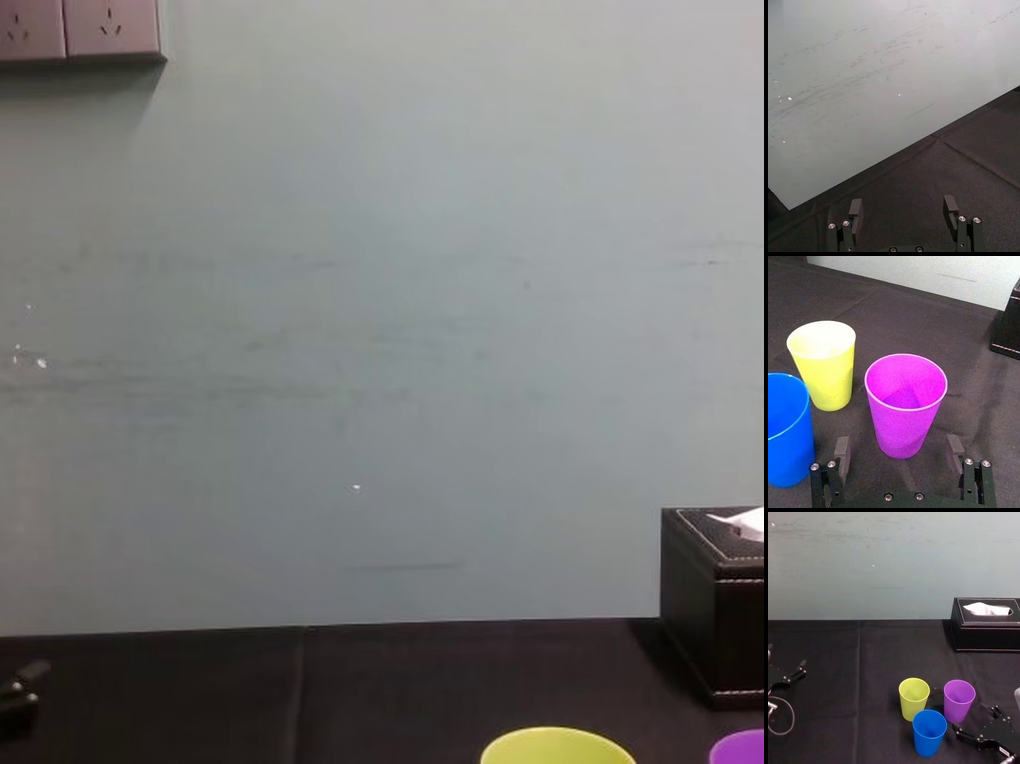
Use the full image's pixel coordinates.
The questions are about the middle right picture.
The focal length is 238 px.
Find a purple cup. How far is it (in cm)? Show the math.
Pixel: (905, 400)
Edges: (878, 444), (918, 356)
Span in pixels = sqrt((918 - 878)^2 + (444 - 356)^2) = 97 px
Real span ≈ 8.9 cm
Depth = focal length * real span / span in pixels = 238 * 8.9 / 97 = 21.8 cm
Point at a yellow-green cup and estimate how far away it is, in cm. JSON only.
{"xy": [823, 363], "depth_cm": 20.6}
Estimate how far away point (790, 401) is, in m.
0.201
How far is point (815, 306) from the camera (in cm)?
45.4
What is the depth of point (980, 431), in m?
0.246
